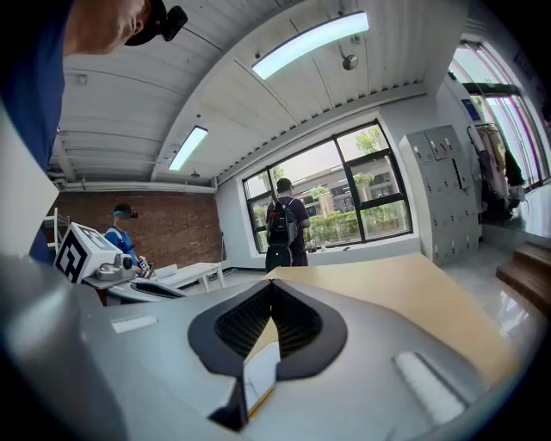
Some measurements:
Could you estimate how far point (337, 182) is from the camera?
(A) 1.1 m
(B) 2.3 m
B

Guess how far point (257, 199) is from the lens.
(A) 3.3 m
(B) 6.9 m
A

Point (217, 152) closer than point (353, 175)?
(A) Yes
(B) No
B

